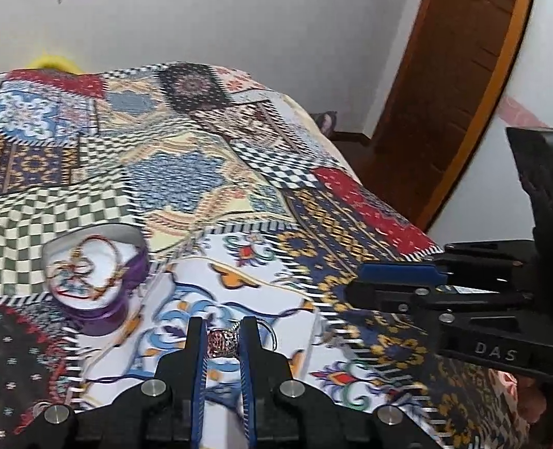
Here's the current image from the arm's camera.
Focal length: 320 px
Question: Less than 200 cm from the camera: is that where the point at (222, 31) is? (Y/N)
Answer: Y.

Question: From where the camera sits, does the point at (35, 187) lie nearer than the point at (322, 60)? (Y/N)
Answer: Y.

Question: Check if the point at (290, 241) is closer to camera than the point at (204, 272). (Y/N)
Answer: N.

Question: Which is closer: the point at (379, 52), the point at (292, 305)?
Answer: point at (292, 305)

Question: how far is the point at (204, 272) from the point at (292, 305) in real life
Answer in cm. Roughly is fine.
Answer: 7

